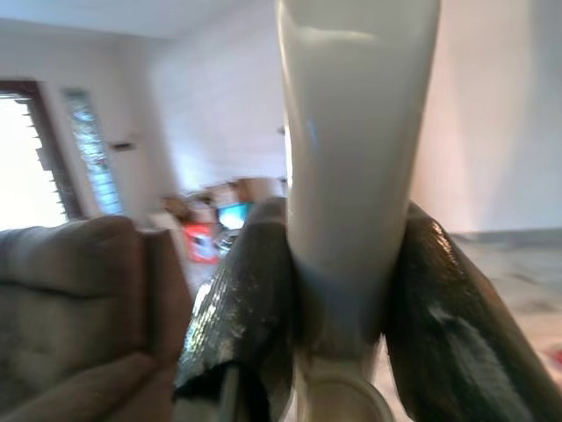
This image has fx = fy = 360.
Please verify whether the lens is less than 4 inches from pixel <389, 245>.
yes
What's the camera depth reading for pixel <363, 335>?
Somewhere near 2.7 inches.
what is distance of pixel <349, 351> to the camera
It's roughly 2.7 inches from the lens.
What's the camera depth reading for pixel <380, 300>?
Maybe 2.7 inches.
Pixel <326, 302> closer than 5 inches to the lens?
yes
Need depth of pixel <370, 284> from the camera.
Around 2.5 inches.
